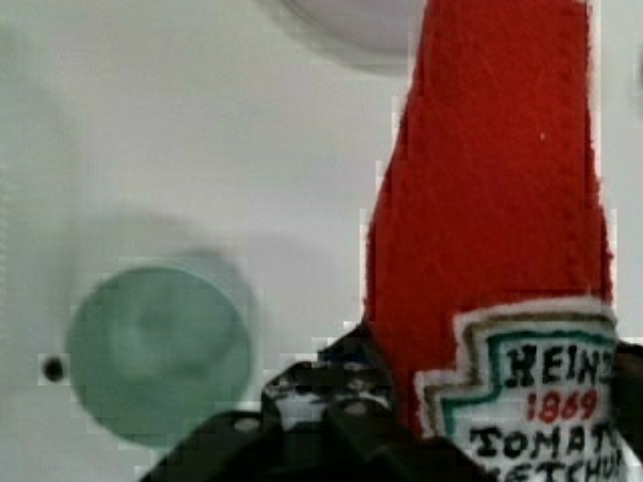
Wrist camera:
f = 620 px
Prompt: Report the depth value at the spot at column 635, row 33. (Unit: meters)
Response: 0.443 m

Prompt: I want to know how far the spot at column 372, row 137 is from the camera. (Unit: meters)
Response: 0.451 m

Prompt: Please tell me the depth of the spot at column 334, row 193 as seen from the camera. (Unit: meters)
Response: 0.455 m

